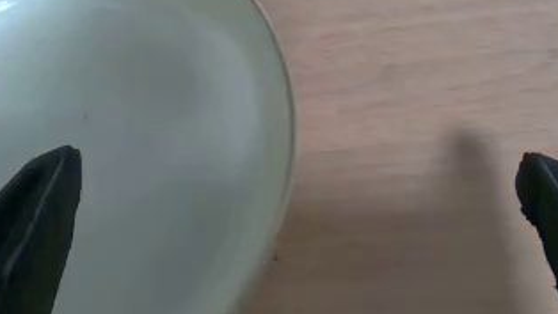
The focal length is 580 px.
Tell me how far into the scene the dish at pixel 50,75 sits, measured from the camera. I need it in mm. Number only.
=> 176
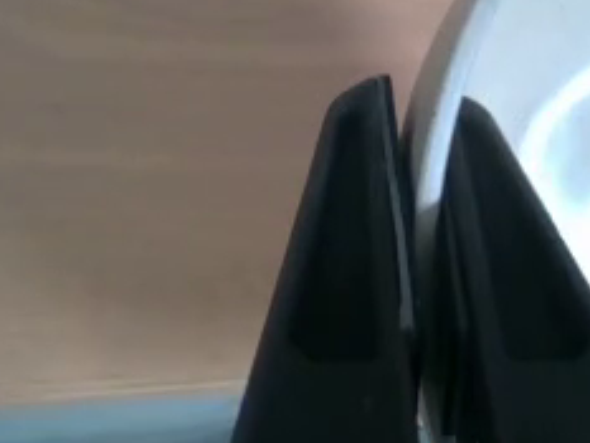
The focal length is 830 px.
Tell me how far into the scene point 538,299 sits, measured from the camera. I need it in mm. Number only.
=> 81
